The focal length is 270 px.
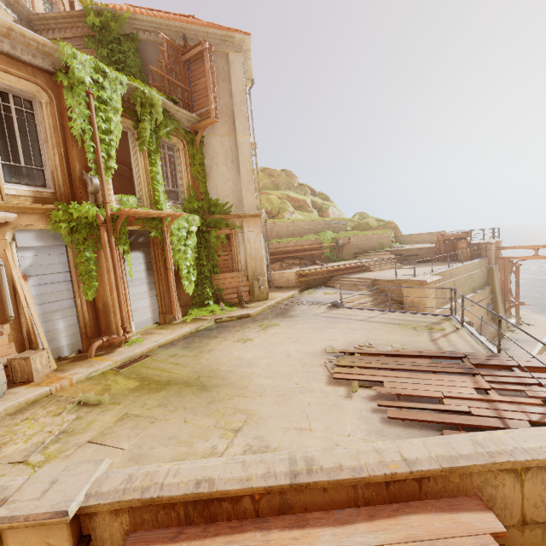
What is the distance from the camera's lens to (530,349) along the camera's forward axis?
58.7ft

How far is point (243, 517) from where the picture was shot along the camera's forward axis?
87.9 inches

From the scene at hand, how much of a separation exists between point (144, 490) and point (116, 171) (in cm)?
1756

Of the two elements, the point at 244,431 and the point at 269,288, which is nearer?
the point at 244,431

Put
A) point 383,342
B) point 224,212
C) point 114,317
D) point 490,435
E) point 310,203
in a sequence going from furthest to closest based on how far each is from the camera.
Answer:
point 310,203 → point 224,212 → point 114,317 → point 383,342 → point 490,435

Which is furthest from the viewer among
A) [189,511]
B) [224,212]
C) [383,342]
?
[224,212]

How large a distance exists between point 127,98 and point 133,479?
11.9 meters

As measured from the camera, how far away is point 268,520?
2.10 meters

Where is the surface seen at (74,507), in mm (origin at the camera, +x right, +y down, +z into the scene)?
(-1525, 1801, 2100)

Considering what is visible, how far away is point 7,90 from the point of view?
24.5 ft

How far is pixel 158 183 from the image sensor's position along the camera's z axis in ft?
36.3

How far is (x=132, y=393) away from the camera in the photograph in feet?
20.1

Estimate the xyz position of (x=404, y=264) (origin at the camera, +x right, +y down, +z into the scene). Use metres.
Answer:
(10.24, -0.70, 21.20)

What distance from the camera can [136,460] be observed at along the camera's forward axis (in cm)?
412

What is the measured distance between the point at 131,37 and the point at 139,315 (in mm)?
11703

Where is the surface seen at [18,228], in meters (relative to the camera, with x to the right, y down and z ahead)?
(-6.85, -1.21, 7.35)

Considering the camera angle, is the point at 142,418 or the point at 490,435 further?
the point at 142,418

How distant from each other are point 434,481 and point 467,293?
19.7 m

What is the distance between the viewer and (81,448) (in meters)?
4.50

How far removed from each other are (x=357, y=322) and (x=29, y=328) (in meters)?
9.84

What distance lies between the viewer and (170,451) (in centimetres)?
423

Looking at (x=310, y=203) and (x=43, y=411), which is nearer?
(x=43, y=411)

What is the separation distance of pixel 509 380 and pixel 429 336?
2789mm
